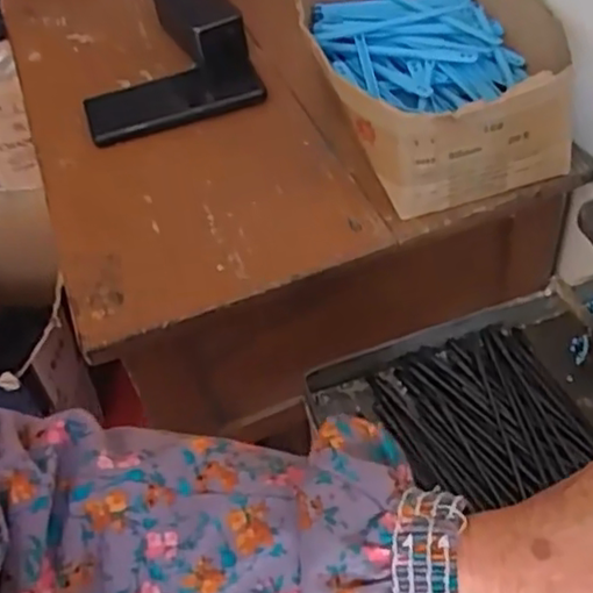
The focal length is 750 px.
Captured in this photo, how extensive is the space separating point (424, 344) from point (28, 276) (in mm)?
562

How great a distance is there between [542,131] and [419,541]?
1.159ft

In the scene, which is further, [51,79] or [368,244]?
[51,79]

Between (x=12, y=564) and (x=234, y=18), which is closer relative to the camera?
(x=12, y=564)

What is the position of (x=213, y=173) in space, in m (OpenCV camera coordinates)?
(-0.069, -0.104, 0.630)

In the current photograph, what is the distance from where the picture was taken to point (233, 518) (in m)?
0.293

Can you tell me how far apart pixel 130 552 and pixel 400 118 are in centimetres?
33.5

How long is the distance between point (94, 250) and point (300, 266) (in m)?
0.162

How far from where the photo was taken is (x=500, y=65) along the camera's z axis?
2.052 feet

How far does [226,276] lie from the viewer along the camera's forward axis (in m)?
0.560

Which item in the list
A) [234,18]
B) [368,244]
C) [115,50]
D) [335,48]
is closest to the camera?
[368,244]

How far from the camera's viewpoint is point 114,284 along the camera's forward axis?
56.6cm

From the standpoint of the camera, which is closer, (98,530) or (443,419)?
(98,530)

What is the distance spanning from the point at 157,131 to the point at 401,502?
0.479 metres

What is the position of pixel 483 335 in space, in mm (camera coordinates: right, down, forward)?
(106, 21, 424)

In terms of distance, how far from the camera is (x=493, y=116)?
50.9 cm

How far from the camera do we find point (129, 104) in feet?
2.321

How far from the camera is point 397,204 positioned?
1.840 ft

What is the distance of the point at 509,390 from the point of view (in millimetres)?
397

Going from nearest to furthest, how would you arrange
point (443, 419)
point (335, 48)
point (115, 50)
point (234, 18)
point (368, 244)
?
point (443, 419)
point (368, 244)
point (335, 48)
point (234, 18)
point (115, 50)

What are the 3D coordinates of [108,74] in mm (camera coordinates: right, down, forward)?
(-185, -220, 743)

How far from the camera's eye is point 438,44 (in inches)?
25.01

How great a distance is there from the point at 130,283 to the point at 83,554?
0.956ft
